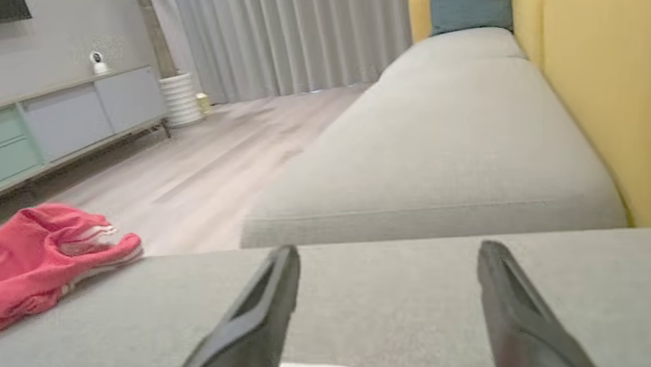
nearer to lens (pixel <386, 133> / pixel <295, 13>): pixel <386, 133>
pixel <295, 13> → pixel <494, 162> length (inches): 138.5
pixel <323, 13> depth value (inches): 147.7
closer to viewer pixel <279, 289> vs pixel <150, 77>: pixel <279, 289>
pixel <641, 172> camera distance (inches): 20.0
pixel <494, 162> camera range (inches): 24.1
